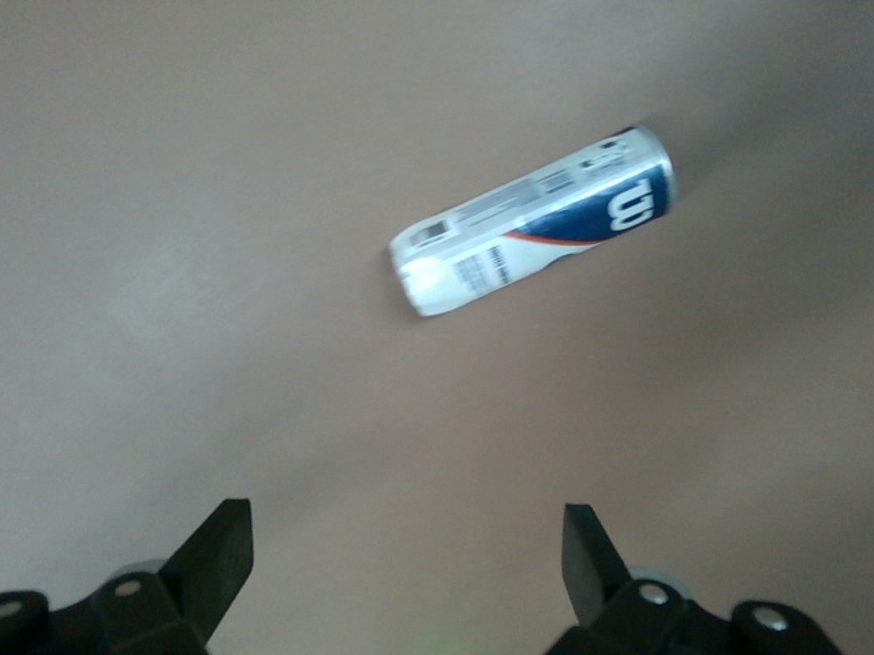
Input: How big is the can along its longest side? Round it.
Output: roughly 21 cm
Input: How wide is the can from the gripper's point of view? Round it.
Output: roughly 7 cm
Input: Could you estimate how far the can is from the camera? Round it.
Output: roughly 38 cm
